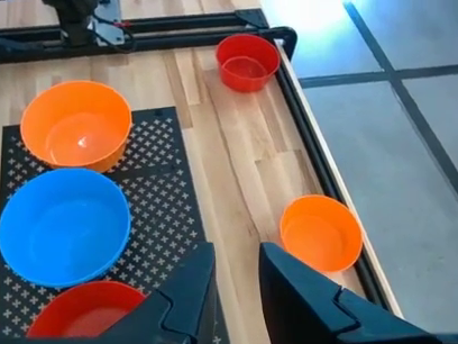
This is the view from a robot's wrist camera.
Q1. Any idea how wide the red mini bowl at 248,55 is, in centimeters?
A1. 11.7 cm

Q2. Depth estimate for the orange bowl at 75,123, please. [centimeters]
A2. 44.2 cm

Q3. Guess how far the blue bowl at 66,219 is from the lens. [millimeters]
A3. 383 mm

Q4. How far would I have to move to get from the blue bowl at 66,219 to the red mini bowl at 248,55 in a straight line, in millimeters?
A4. 513 mm

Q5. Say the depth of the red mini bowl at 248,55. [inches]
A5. 28.6 in

